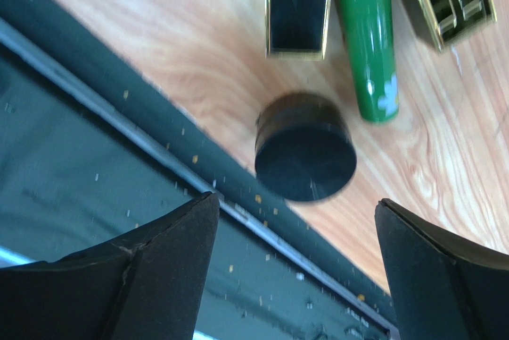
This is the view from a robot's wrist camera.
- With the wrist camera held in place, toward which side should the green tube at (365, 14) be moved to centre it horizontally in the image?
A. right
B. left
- B. left
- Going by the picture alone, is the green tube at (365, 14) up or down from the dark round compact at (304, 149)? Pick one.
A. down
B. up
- B. up
